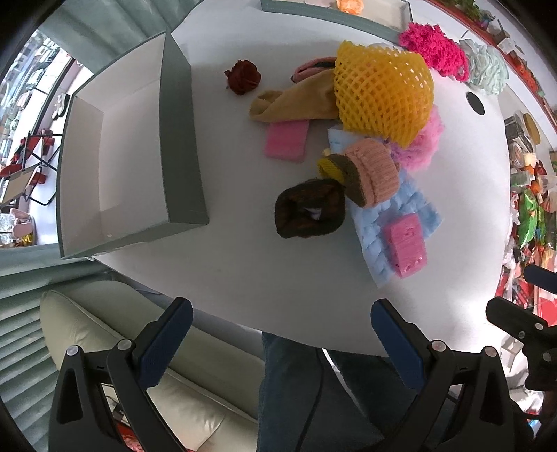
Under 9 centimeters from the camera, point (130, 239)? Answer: no
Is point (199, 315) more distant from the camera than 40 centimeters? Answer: yes
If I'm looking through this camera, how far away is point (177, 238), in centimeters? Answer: Estimated at 27.2 centimeters.
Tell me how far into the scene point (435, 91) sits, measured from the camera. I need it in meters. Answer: 0.261 meters.
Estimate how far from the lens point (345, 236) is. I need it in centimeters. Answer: About 25.8 centimeters from the camera.
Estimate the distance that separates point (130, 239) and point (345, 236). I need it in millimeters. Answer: roughly 257 millimeters
